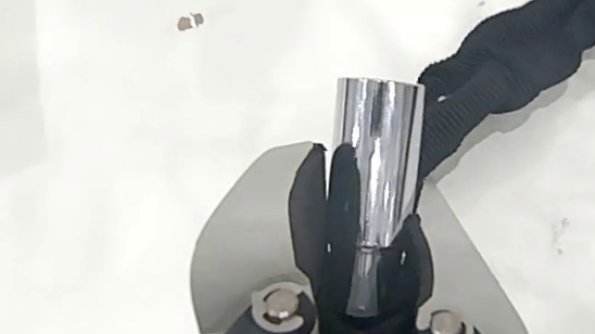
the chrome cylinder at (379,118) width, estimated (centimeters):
1.9
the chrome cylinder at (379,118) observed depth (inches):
4.4
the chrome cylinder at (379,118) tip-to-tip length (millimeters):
49
